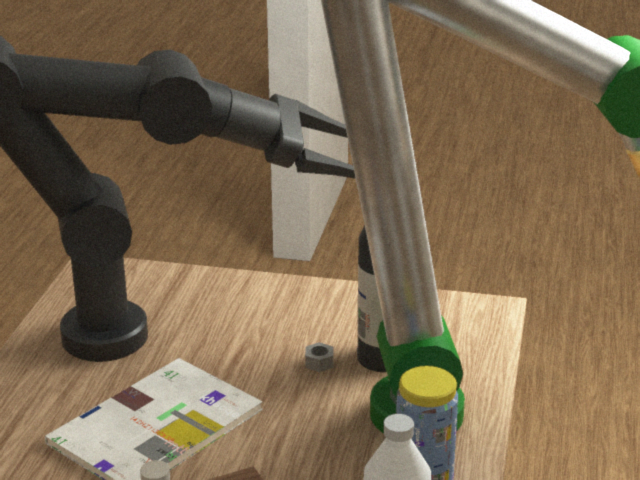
estimated depth of the book at (154, 422):
1.6 metres
larger camera distance the jar at (431, 416) or the nut at (319, 357):
the nut
estimated depth of the point at (209, 415):
1.7 metres
deeper of the point at (264, 261) and the point at (210, 376):
the point at (264, 261)
3D dist the book at (154, 422) to the point at (264, 261):
1.8 metres
distance camera to the point at (551, 49):
1.5 metres
farther from viewpoint the point at (203, 33) vs the point at (176, 461):
the point at (203, 33)
